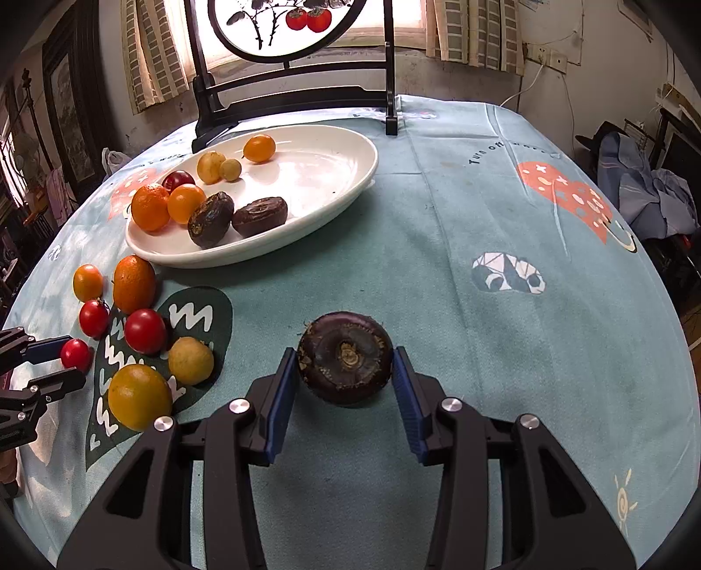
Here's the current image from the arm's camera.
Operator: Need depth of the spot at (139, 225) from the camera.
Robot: About 19.2 cm
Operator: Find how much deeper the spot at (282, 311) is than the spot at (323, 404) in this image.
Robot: About 3.8 cm
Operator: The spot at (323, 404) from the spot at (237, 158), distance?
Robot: About 31.5 cm
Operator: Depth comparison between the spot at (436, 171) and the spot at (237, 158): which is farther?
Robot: The spot at (237, 158)
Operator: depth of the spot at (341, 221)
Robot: About 21.2 cm
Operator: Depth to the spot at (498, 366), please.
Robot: About 12.0 cm
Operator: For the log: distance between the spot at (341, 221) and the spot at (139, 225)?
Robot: About 19.1 cm
